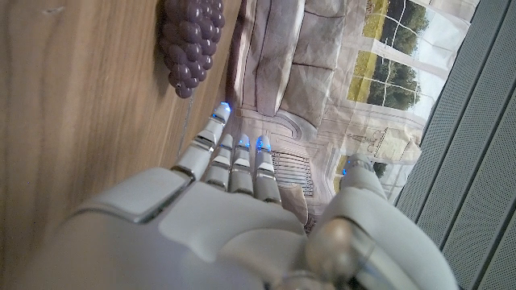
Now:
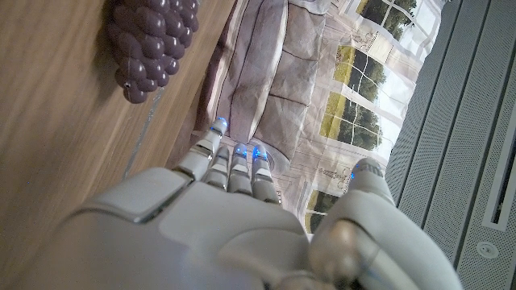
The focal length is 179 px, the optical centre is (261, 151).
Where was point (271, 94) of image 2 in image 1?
[294, 63]
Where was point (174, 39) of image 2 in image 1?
[208, 41]
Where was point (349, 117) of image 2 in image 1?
[381, 76]
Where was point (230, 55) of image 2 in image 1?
[251, 27]
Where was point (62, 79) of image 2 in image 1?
[139, 89]
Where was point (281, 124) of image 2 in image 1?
[306, 93]
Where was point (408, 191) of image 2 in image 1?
[454, 149]
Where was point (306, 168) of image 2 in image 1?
[334, 135]
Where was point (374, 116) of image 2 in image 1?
[411, 71]
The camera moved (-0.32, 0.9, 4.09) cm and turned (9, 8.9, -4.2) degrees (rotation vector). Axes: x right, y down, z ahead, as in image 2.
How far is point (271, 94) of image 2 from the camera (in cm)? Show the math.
Match in image 1: (294, 63)
Lens distortion: small, but non-square pixels can throw off triangulation
Depth by eye ≈ 62.9 cm
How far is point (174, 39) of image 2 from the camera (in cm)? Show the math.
Match in image 1: (208, 41)
Lens distortion: small, but non-square pixels can throw off triangulation
Depth by eye ≈ 17.5 cm
